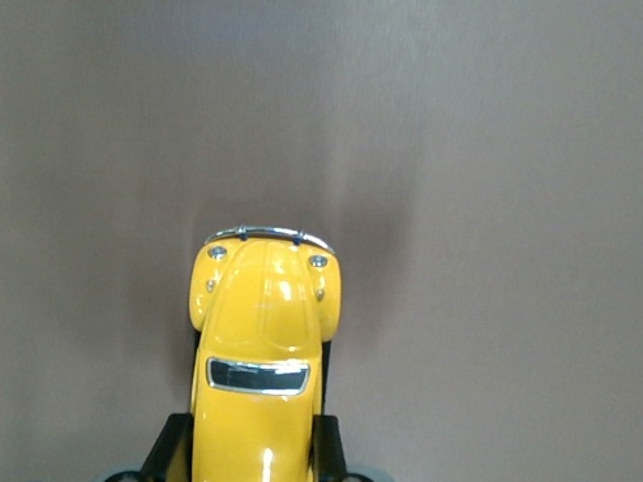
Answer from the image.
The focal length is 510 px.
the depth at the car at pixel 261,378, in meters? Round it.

Roughly 0.14 meters.

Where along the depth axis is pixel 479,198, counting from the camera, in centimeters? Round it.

It's roughly 17 centimeters from the lens.

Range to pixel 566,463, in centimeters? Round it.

The depth is 18 centimeters.

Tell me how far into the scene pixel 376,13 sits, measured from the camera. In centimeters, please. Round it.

Close to 16 centimeters.

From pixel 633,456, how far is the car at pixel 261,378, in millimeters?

My estimate is 142 millimeters.

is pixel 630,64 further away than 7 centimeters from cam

Yes.

